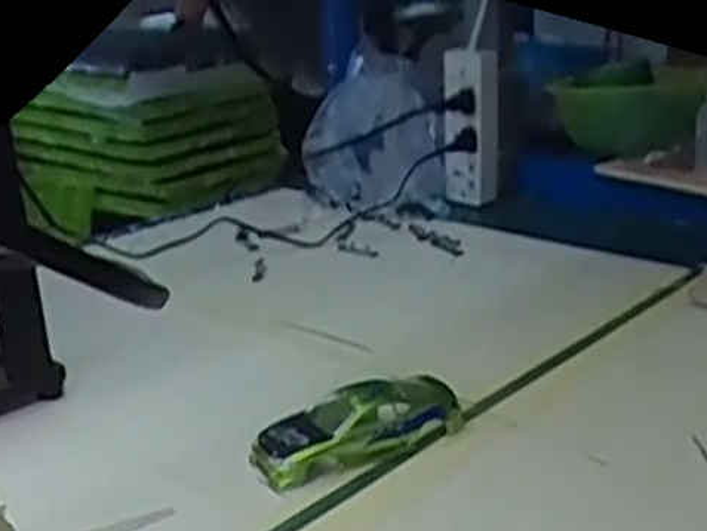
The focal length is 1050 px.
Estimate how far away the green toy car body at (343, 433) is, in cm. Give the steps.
Endpoints: (249, 460), (454, 391)
Physical size ≈ 13.2 cm
Apparent size = √((454 − 249)² + (460 − 391)²) = 216 px
Depth = focal length × physical size / apparent size = 1050 × 13.2 / 216 = 64.2 cm
